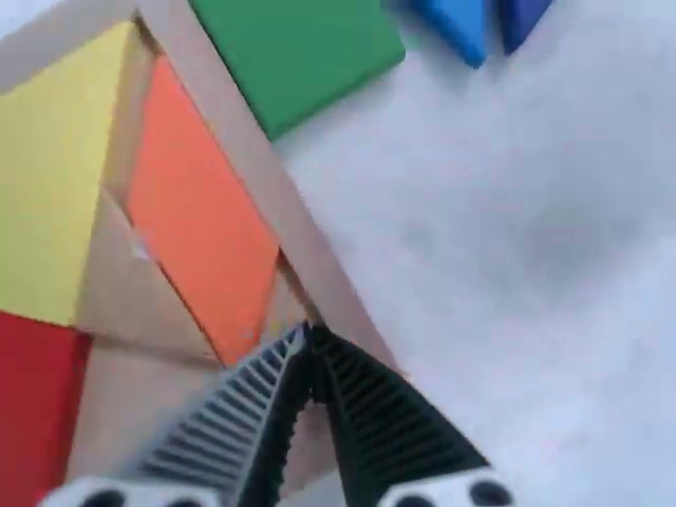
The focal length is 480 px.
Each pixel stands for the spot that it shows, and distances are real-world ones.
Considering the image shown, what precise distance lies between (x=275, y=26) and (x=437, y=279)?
6.6cm

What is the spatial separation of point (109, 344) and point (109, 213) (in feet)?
0.104

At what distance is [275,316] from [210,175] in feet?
0.117

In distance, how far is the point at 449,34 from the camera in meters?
0.097

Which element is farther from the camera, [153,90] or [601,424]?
[601,424]

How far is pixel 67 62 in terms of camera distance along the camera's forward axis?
0.320ft

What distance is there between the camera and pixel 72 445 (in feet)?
0.390

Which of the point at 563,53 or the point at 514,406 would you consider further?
the point at 514,406

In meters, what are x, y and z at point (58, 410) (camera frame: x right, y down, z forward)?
(-0.061, 0.037, 0.110)

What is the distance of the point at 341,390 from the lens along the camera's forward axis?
0.100 metres

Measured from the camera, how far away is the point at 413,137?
0.108m

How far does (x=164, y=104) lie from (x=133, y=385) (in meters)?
0.066

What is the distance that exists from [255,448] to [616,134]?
0.325 ft

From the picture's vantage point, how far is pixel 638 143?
0.105 meters

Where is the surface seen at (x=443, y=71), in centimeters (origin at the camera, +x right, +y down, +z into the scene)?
(2.5, -3.8, 10.5)

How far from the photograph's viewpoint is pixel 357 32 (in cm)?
9.7

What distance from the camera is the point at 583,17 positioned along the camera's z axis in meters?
0.098

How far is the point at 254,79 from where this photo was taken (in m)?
0.099

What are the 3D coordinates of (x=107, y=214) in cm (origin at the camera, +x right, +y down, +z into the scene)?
(-4.7, -0.7, 10.4)
